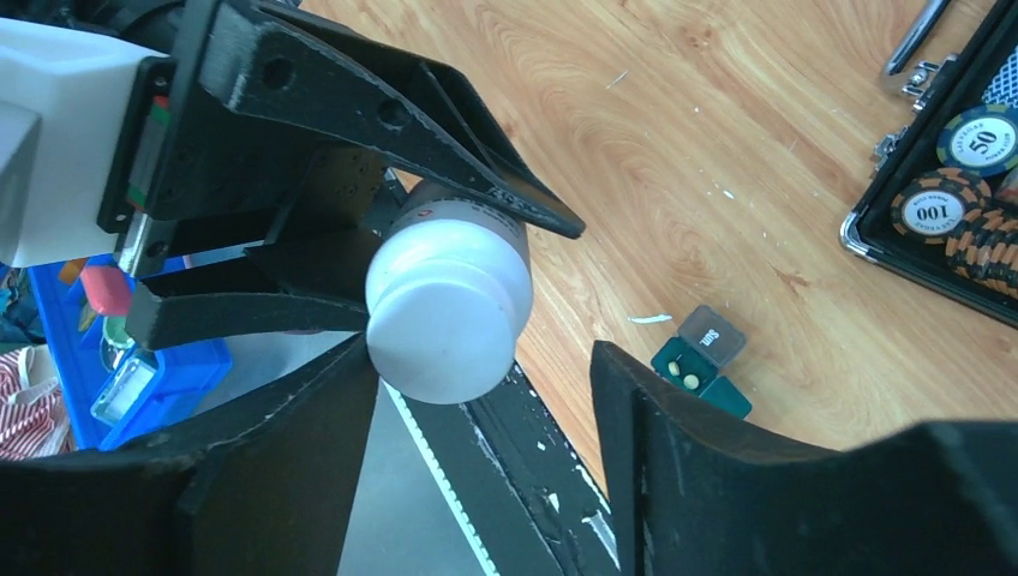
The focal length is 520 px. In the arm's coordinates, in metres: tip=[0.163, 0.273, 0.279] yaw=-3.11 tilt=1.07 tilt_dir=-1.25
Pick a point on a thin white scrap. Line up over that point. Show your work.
Thin white scrap: at (663, 317)
Going straight down, the gripper lands at: (483, 347)
Gap right in the picture ≈ 0.001 m
Gap up in the picture ≈ 0.023 m
Picture right, in the arm's axes = (cos(yaw), sin(yaw)) = (cos(-3.11), sin(-3.11)) = (-1.000, -0.032)
Picture up, in the arm's axes = (-sin(yaw), cos(yaw)) = (0.032, -1.000)
Move = gap right × picture right + gap up × picture up = 0.001 × (-1.000, -0.032) + 0.023 × (0.032, -1.000) = (0.000, -0.023) m
Goal = tip + move = (0.163, 0.273) + (0.000, -0.023) = (0.163, 0.250) m
Distance to move = √(0.000² + (-0.023)²) = 0.023 m
Lined up before the move (within 0.02 m)? 0.023 ≥ 0.02, so no
